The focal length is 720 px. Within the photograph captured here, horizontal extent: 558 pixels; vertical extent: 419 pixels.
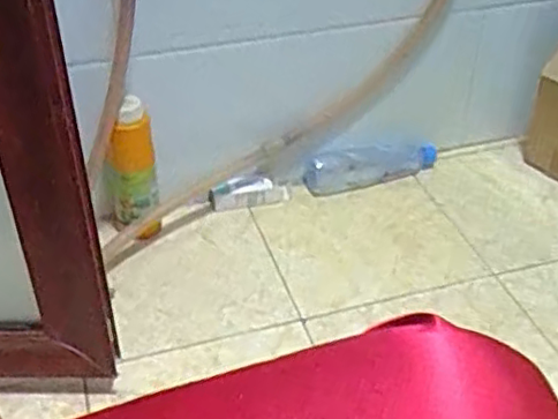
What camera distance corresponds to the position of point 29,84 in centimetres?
61.8

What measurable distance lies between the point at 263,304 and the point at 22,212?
46.4 cm

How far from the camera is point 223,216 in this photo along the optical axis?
3.933ft

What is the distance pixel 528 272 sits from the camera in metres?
1.112

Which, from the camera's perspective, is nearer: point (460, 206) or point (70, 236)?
point (70, 236)

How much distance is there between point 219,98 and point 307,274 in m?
0.332

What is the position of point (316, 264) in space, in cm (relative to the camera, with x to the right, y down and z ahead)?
(5.9, 8.7, 113.7)

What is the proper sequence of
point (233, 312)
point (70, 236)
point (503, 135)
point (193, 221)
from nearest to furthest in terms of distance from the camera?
1. point (70, 236)
2. point (233, 312)
3. point (193, 221)
4. point (503, 135)

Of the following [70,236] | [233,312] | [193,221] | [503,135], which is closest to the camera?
[70,236]

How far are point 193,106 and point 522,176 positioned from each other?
0.586m

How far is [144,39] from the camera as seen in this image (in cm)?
120.2

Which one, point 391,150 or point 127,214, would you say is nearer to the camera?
point 127,214

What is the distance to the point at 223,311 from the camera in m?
1.050

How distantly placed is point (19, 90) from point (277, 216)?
650mm

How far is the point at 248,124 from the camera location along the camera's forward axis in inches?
49.21

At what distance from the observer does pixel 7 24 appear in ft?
1.928

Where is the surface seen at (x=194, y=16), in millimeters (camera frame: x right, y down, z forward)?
(-135, -308, 1138)

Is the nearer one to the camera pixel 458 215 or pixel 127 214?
pixel 127 214

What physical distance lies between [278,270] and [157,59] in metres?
0.404

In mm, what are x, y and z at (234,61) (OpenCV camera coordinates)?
(-71, -236, 1140)

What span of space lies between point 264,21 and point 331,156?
0.282 metres

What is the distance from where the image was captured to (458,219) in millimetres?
1254

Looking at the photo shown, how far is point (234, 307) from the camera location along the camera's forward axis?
106.3 centimetres
